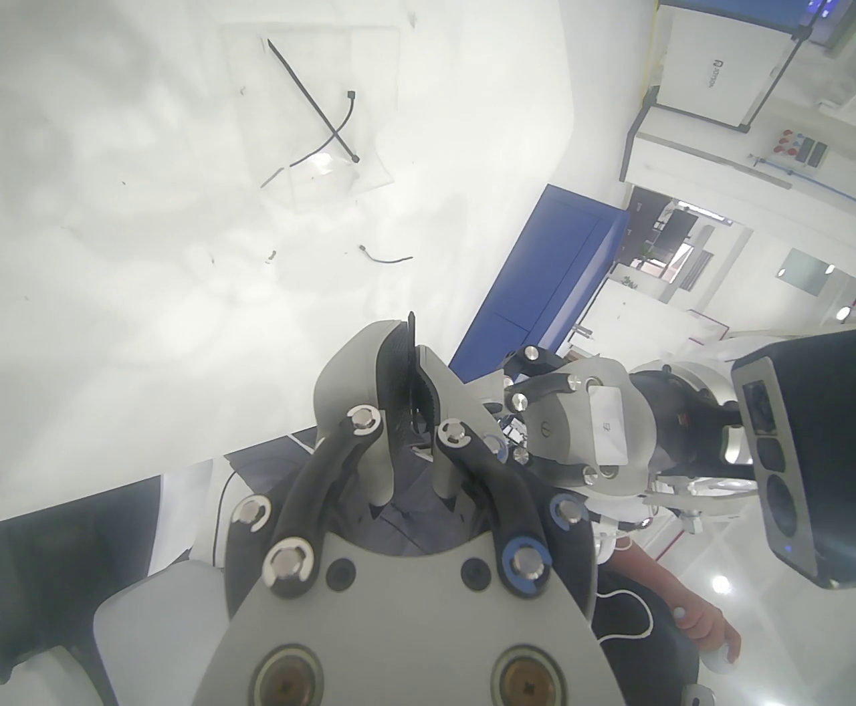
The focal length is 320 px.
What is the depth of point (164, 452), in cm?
25.9
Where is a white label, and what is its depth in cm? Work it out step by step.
Pixel: (607, 410)
Edges: (605, 386), (612, 464)
Span in pixels = √((612 - 605)² + (464 - 386)²) = 78 px
Actual span ≈ 3.9 cm
Depth = focal length · actual span / span in pixels = 320 · 3.9 / 78 = 16.0 cm
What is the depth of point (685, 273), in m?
5.548
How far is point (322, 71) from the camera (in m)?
0.201
